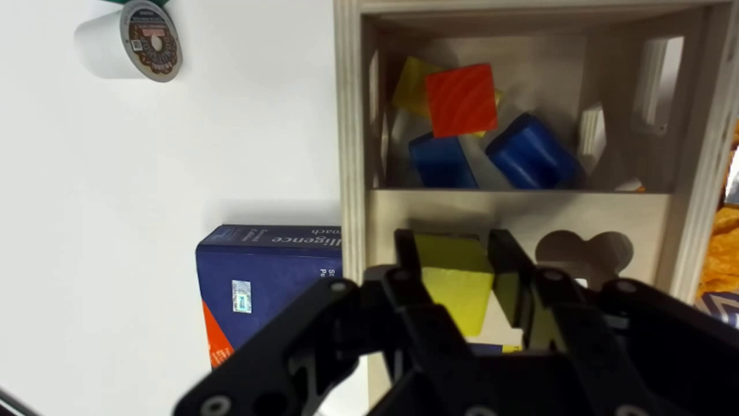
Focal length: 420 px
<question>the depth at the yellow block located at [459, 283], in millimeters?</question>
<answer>About 152 millimeters.</answer>
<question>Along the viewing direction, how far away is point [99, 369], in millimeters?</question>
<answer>About 403 millimeters.</answer>
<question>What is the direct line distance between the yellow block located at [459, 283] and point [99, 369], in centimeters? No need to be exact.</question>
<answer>About 40 centimeters.</answer>
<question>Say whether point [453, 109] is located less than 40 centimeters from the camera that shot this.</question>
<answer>Yes.</answer>
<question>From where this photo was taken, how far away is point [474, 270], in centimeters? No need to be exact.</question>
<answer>About 15 centimeters.</answer>
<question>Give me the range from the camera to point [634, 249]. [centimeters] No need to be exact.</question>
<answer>About 18 centimeters.</answer>
